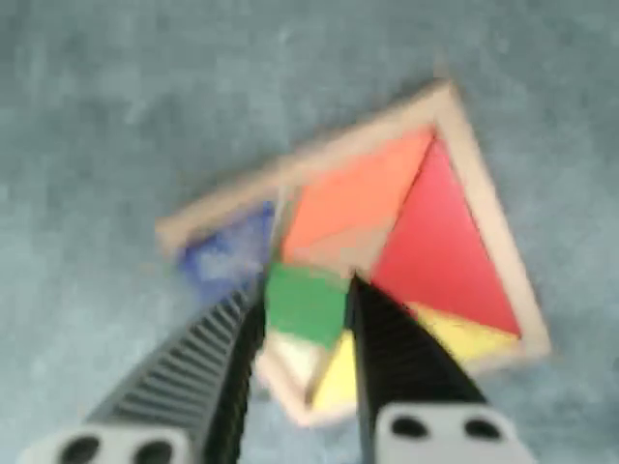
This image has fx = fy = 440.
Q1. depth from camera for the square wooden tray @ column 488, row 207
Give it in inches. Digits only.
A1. 6.3

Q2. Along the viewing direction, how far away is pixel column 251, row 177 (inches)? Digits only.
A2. 5.9

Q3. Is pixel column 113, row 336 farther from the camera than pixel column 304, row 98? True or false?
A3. True

